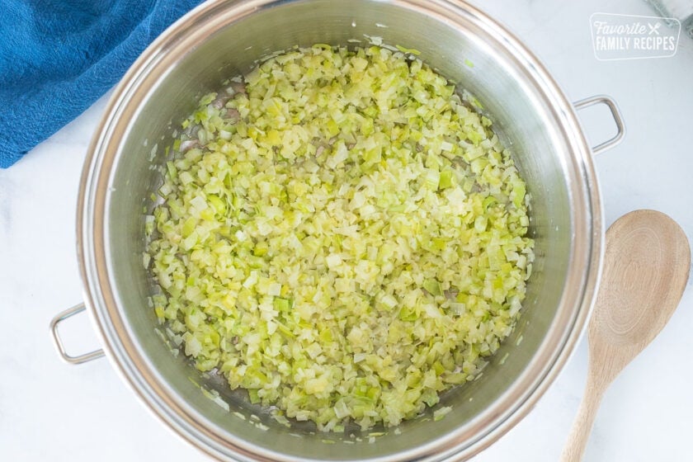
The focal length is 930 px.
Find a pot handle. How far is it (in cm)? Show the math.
Position in the image: (60, 341)
Edges: (60, 312), (81, 363)
Apparent span = √((81 - 60)² + (363 - 312)²) = 55 px
True span ≈ 3.7 cm
Distance = focal length · true span / apparent span = 930 · 3.7 / 55 = 62.6 cm
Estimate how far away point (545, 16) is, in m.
0.72
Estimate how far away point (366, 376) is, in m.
0.69
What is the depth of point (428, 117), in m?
0.71
